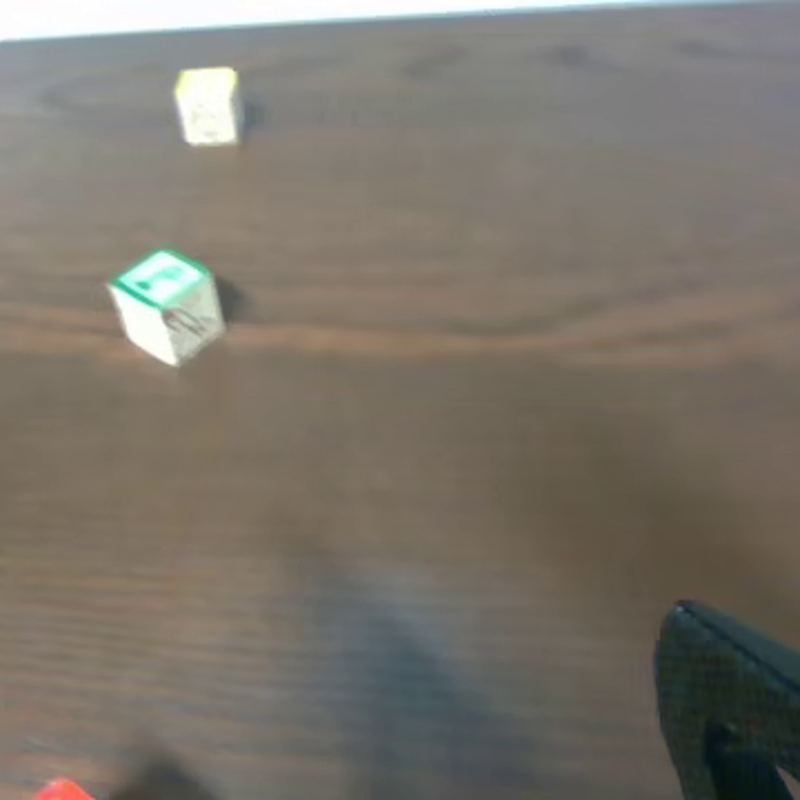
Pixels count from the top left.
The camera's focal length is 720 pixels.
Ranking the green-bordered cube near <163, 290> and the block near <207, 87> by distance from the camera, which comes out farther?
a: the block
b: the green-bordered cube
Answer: a
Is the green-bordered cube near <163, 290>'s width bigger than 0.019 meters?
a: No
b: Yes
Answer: b
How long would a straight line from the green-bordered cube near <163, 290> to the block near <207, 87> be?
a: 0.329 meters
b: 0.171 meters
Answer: b
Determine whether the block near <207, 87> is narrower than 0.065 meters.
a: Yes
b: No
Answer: a
